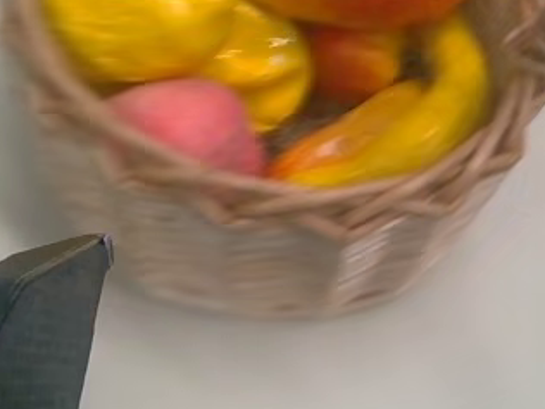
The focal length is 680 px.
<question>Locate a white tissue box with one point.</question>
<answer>The camera can't see the white tissue box from here.</answer>
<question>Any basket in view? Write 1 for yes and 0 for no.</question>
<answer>1</answer>
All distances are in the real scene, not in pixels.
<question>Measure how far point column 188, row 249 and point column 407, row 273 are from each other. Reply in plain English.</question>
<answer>Around 8.5 cm.</answer>
